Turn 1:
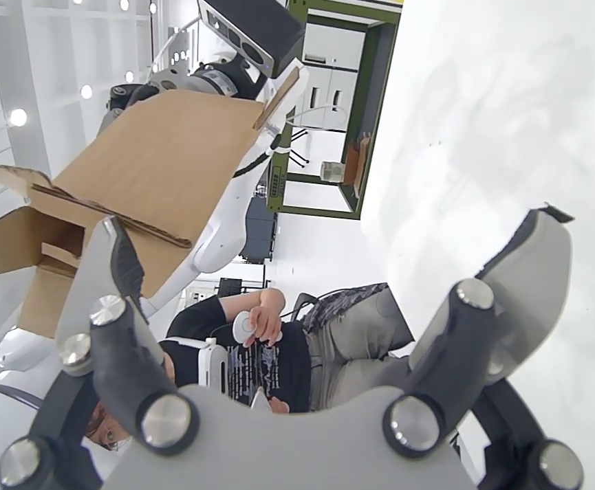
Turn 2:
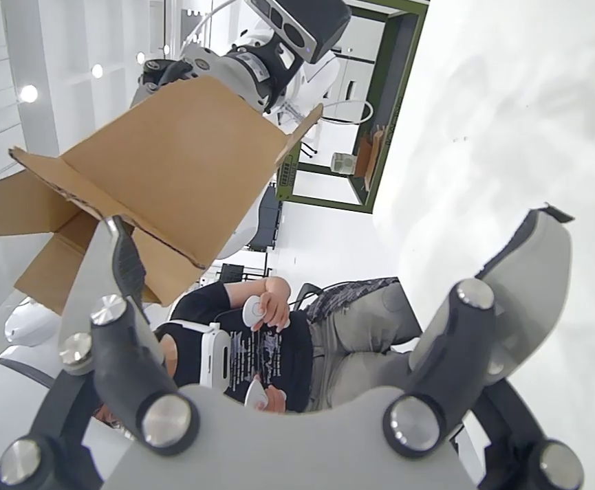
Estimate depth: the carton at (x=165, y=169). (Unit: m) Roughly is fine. Approximately 0.16 meters.
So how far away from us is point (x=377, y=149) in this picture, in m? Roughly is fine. Looks like 1.08 meters.
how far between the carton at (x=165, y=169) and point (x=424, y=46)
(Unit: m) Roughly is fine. Estimated: 0.49 meters.
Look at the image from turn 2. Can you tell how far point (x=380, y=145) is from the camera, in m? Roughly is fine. It's roughly 1.08 meters from the lens.
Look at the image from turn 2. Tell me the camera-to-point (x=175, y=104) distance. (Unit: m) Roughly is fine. Looks like 0.17 meters.
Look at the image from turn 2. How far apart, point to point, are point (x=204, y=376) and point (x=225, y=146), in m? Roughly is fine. The distance is about 0.77 meters.
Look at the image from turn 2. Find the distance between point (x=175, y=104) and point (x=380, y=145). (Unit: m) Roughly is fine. Looks like 1.01 meters.
